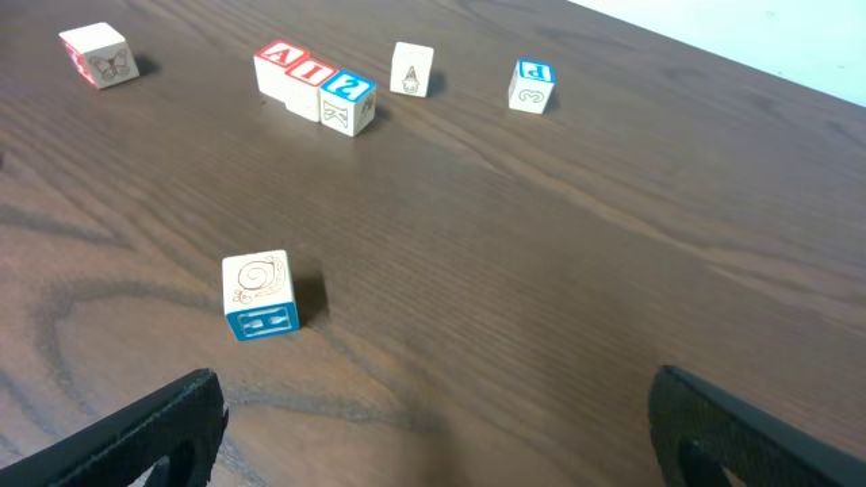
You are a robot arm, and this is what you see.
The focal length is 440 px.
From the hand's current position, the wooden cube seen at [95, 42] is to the left.
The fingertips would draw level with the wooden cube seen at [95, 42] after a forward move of 25.4 cm.
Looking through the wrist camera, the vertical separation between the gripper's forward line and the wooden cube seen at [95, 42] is 7.1 cm up.
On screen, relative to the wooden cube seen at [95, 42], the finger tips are lower.
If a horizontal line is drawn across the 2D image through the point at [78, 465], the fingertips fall above it.
